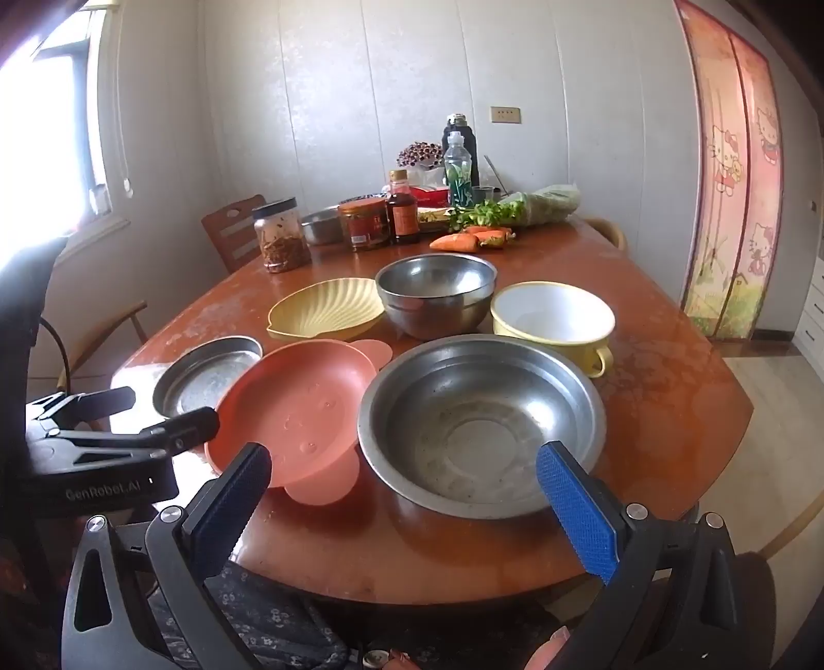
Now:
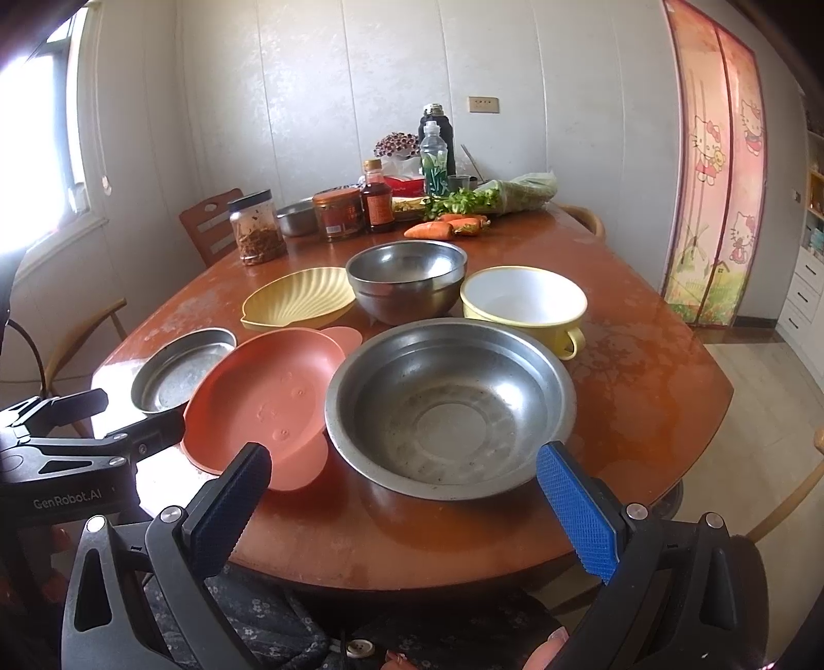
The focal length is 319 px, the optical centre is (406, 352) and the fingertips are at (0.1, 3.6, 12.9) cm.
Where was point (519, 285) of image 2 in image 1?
[548, 301]
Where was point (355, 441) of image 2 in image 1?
[388, 456]
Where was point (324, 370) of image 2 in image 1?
[353, 384]
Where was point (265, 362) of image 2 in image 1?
[293, 373]
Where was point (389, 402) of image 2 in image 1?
[420, 418]
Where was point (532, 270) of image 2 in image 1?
[560, 286]
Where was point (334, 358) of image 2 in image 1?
[363, 371]
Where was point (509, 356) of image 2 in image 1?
[539, 374]
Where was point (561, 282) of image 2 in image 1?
[589, 299]
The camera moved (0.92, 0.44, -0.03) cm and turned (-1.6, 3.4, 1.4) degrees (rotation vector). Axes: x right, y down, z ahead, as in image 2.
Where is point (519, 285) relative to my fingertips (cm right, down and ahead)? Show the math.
Same point in image 1: (548, 301)
Lens distortion: small
Without the rotation = (548, 301) rotated by (1.6, -3.4, -1.4) degrees = (525, 290)
Parallax in x = 525 - 519 = 6 px, too small to triangulate
Depth ≈ 30.0 cm
Right of the camera ≈ 11.3 cm
Down from the camera ≈ -6.8 cm
From the fingertips = (right, down, depth) - fingertips = (11.3, -6.8, 30.0) - (0.1, 3.6, 12.9) = (11.2, -10.4, 17.1) cm
Between the fingers? no
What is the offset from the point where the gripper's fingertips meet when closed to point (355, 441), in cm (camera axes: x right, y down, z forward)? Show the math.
Same point in image 1: (388, 456)
Lens distortion: small
Without the rotation = (388, 456) rotated by (1.6, -3.4, -1.4) degrees = (372, 447)
Parallax in x = 372 - 355 = 17 px
Pixels from centre = 372 - 406 = -34 px
Depth = (focal length · move right - pixels from centre · move ahead) / parallax = (319 · 0.92 - (-34) · (-0.03)) / 17 = (293.48 - 1.02) / 17 = 292.46 / 17 = 17.2 cm
Right of the camera ≈ -2.8 cm
Down from the camera ≈ 5.0 cm
From the fingertips = (right, down, depth) - fingertips = (-2.8, 5.0, 17.2) - (0.1, 3.6, 12.9) = (-2.9, 1.4, 4.3) cm
Between the fingers? no
